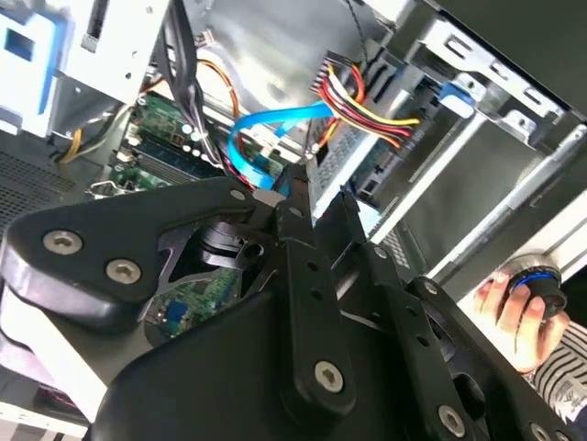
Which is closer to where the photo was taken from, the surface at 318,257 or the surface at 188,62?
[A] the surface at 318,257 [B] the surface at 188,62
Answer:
[A] the surface at 318,257
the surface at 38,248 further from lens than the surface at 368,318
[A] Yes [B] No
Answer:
[B] No
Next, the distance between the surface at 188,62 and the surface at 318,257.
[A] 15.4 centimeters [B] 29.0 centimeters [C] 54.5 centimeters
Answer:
[A] 15.4 centimeters
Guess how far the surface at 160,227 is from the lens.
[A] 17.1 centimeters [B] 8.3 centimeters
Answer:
[B] 8.3 centimeters
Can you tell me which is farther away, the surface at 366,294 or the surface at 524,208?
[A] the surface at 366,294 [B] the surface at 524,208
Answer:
[B] the surface at 524,208
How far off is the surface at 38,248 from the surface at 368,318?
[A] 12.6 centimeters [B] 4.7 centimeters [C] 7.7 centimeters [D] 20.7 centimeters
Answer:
[C] 7.7 centimeters
